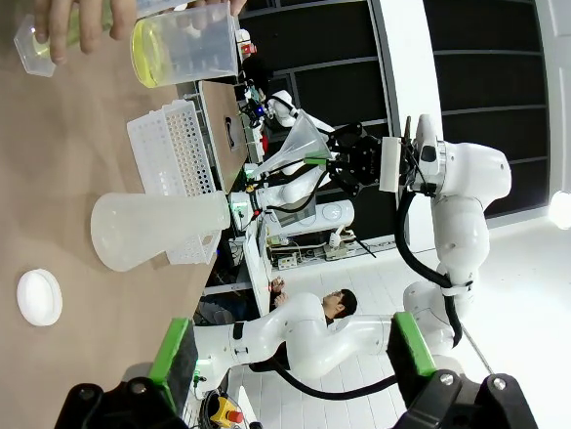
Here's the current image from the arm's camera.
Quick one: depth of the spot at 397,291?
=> In this image, the depth of the spot at 397,291 is roughly 406.8 cm.
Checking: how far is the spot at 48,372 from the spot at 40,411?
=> A straight line from the spot at 48,372 to the spot at 40,411 would be 4.1 cm long.
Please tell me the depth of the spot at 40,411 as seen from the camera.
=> The distance between the camera and the spot at 40,411 comes out to 22.2 cm.
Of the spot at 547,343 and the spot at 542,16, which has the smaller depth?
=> Of the spot at 547,343 and the spot at 542,16, nearest the camera position is the spot at 547,343.
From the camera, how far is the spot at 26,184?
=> In this image, the depth of the spot at 26,184 is roughly 28.0 cm.
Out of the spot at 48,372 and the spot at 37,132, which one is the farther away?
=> Seen from the camera, of the spot at 48,372 and the spot at 37,132 the further one is the spot at 37,132.
